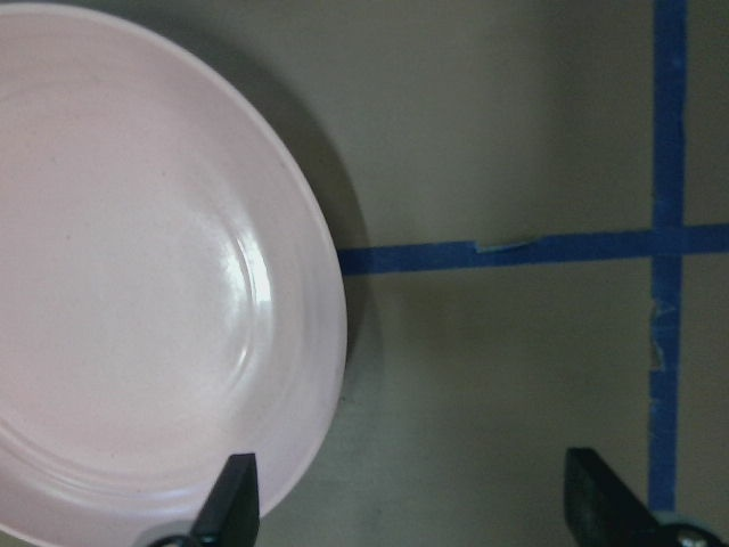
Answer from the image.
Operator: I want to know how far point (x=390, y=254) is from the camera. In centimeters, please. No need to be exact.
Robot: roughly 18 centimeters
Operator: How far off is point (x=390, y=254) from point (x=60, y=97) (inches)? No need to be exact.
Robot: roughly 5 inches
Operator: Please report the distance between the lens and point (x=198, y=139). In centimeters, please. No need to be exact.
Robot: roughly 17 centimeters
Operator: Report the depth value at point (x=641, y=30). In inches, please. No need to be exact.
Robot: roughly 6 inches
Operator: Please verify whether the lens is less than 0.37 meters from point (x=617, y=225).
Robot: yep
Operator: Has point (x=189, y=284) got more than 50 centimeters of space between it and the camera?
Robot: nope
